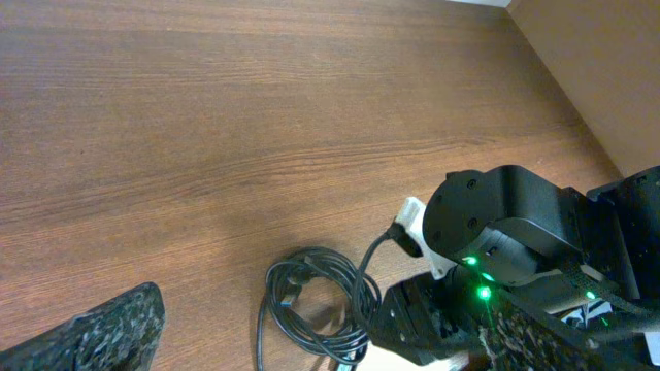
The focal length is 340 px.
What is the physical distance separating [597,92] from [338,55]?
68.5 centimetres

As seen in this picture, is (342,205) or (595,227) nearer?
(595,227)

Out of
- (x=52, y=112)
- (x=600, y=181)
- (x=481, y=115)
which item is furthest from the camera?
(x=600, y=181)

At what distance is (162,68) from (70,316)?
329 millimetres

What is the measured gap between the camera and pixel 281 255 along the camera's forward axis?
0.42 metres

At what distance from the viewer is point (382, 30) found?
0.70 metres

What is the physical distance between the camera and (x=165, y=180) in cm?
40.4

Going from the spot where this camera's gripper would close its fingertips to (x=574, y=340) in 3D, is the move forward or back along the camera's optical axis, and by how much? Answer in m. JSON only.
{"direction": "back", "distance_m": 0.029}

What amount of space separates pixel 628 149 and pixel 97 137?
1069mm

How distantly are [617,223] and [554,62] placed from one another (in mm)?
906

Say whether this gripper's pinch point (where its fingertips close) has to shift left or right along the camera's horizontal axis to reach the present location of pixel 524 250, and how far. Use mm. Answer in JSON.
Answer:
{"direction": "right", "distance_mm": 110}

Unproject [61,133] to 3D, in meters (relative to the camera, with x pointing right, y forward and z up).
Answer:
(-0.312, 0.383, 0.061)

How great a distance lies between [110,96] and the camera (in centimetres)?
42.4

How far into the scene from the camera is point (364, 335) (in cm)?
38.5

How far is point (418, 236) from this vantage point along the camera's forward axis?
11.97 inches

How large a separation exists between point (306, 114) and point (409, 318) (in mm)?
352

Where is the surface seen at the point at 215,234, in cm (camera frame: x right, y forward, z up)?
(-13.8, 39.8, -5.8)

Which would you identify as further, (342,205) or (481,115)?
(481,115)

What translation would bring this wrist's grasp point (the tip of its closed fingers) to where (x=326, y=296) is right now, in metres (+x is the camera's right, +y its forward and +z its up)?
(-0.005, 0.321, -0.103)

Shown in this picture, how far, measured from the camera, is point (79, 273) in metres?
0.33

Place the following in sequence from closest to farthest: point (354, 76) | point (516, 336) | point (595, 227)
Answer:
1. point (516, 336)
2. point (595, 227)
3. point (354, 76)

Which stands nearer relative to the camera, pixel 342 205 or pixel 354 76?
pixel 342 205

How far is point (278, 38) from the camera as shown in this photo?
1.901 feet

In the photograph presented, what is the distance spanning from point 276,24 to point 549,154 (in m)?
0.64

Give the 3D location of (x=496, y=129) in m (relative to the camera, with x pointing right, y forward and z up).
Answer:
(0.349, 0.701, 0.119)

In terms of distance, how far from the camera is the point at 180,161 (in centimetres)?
42.1

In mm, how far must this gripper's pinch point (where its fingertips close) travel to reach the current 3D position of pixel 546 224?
137
